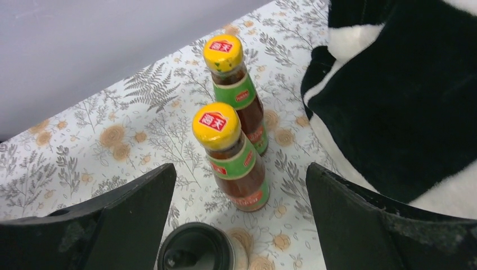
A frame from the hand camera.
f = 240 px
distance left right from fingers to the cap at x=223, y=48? Something like 1.4 centimeters left.
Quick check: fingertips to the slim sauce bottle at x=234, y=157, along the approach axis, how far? 2.5 centimeters along the approach axis.
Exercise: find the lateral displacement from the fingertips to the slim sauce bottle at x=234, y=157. About 0.4 centimeters left.
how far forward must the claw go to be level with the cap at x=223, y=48 9.9 centimeters.
